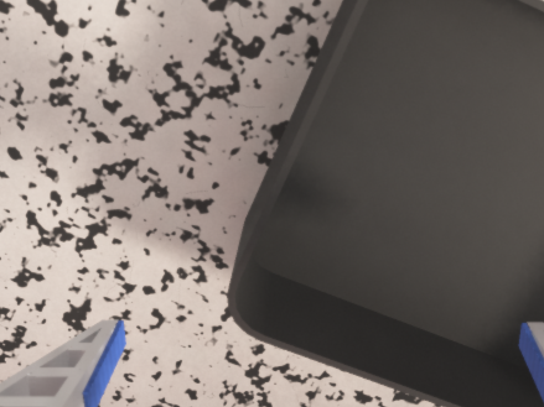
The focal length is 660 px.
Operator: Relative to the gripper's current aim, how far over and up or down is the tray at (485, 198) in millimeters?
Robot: 46 mm to the right; 18 mm up.
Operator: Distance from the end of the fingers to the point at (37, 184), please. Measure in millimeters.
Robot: 94 mm.
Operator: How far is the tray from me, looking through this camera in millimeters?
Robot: 188 mm.
